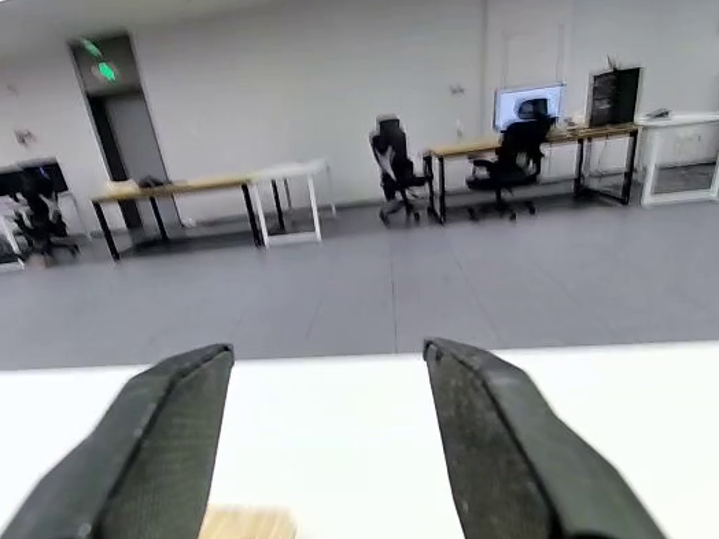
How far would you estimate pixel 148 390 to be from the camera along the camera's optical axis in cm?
6.7

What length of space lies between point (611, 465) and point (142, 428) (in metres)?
0.07

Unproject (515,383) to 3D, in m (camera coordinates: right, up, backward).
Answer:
(0.026, -0.019, -0.069)

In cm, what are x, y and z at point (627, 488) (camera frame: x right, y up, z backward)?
(3.6, -3.0, -5.6)

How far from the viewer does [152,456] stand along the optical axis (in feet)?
0.19

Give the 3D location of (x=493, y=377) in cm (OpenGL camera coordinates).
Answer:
(2.3, -1.9, -7.0)

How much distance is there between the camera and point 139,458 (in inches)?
2.18

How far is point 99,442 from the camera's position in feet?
0.19

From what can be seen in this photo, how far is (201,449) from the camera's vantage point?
7.8 cm

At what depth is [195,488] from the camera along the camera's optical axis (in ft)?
0.24

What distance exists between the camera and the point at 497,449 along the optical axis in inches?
2.46

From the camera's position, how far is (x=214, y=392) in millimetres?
87

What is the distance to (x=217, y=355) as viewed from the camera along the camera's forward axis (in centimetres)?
9.0
